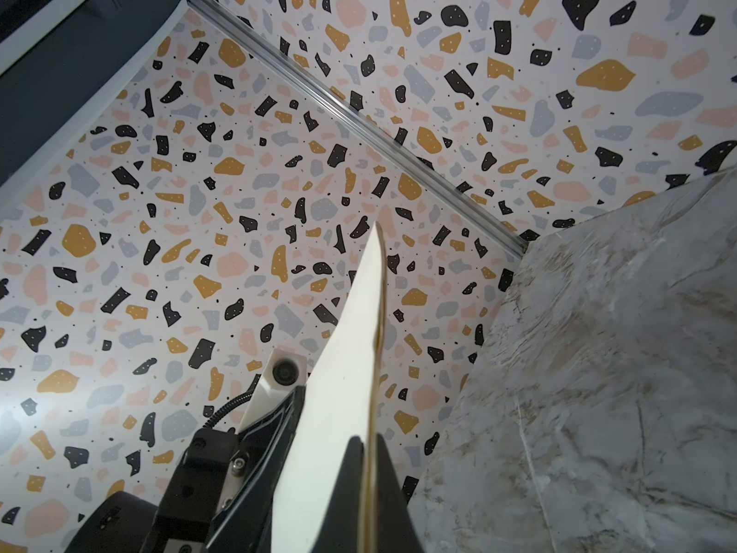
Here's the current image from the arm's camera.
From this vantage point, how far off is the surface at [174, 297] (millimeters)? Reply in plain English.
The surface at [174, 297] appears at a camera distance of 637 millimeters.
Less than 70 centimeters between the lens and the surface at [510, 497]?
Yes
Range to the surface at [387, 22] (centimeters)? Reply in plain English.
The camera is separated from the surface at [387, 22] by 52.6 centimeters.
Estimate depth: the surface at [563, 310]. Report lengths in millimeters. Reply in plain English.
The surface at [563, 310] is at a depth of 510 millimeters.
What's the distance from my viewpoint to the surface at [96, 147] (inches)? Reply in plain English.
From the viewpoint of this photo, the surface at [96, 147] is 25.8 inches away.
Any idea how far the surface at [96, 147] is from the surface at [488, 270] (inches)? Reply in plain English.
Going straight from the surface at [96, 147] to the surface at [488, 270] covers 36.2 inches.
